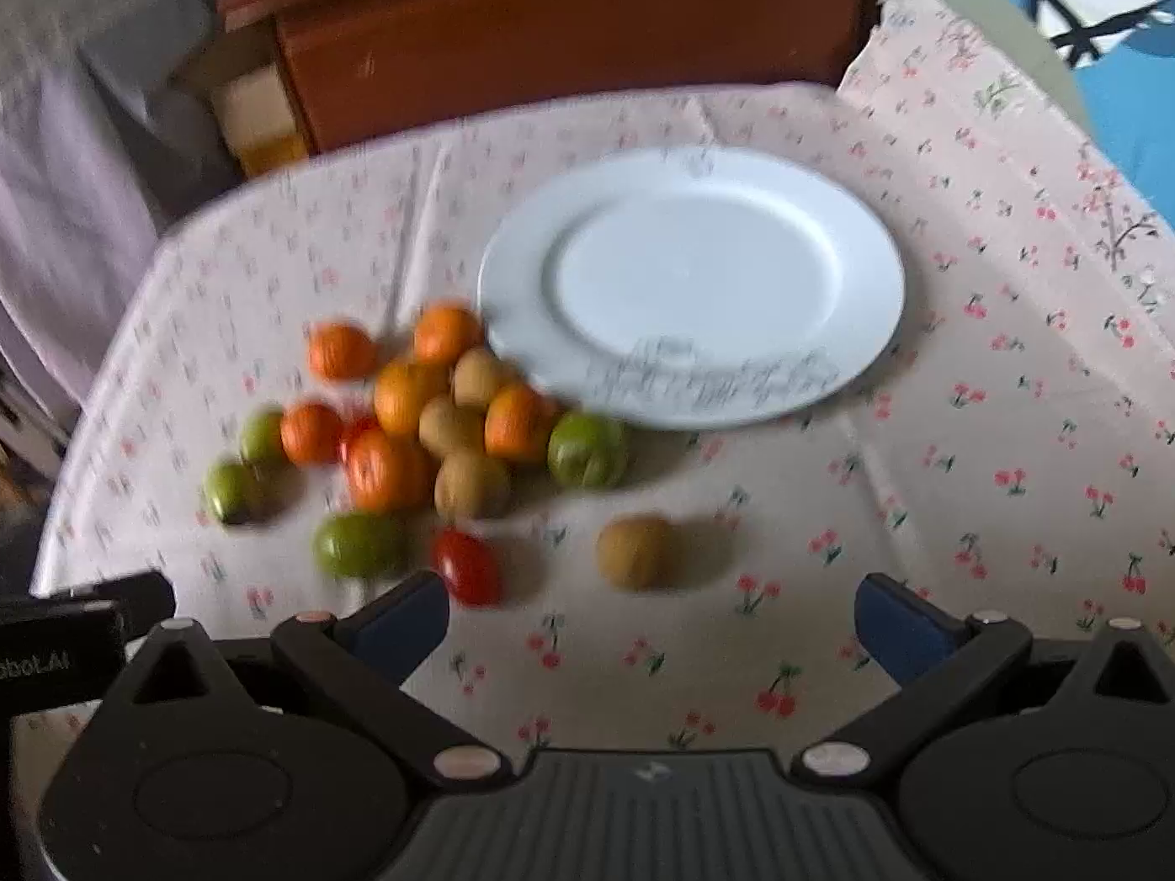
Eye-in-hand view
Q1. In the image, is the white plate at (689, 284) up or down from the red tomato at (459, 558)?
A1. up

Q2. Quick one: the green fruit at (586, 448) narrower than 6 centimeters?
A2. yes

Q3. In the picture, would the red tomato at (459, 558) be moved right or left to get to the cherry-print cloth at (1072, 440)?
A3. right

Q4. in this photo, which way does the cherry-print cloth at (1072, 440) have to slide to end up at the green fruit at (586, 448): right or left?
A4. left

